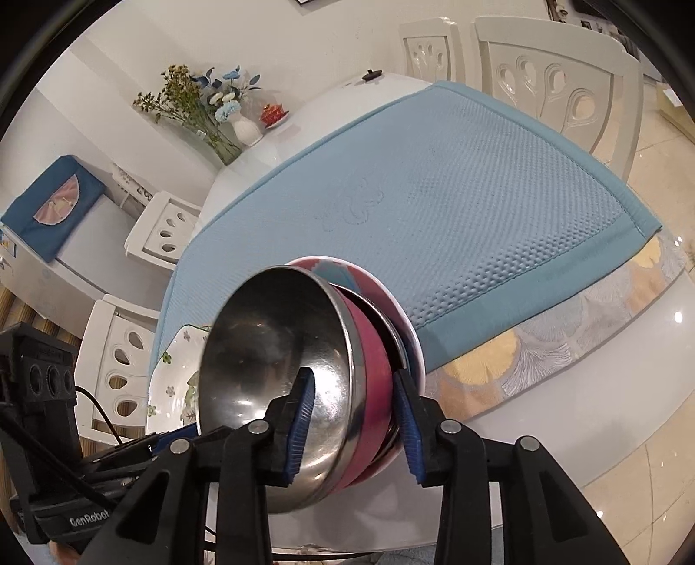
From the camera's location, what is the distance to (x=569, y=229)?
0.541 feet

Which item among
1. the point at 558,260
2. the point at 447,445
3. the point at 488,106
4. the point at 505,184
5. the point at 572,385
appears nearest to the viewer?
the point at 447,445

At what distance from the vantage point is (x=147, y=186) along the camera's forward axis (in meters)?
0.79

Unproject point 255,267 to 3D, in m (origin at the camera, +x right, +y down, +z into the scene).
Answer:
(-0.136, -0.058, 0.365)

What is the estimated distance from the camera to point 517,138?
236mm

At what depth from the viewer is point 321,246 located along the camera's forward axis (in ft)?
1.02

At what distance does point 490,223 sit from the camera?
0.21 metres

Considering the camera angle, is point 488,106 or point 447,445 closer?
point 447,445

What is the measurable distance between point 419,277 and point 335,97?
85.6 cm

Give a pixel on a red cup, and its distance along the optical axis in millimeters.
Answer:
(272, 115), 801 millimeters

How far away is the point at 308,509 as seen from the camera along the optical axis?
183mm

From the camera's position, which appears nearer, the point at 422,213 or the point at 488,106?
the point at 422,213

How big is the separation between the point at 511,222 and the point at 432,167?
13.2 cm

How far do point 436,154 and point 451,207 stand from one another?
0.359 feet

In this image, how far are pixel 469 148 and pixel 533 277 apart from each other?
20.1 cm

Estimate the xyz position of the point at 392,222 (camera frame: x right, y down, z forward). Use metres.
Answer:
(0.045, -0.091, 0.272)

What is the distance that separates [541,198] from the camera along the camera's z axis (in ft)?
0.63

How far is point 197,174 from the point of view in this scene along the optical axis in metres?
0.84
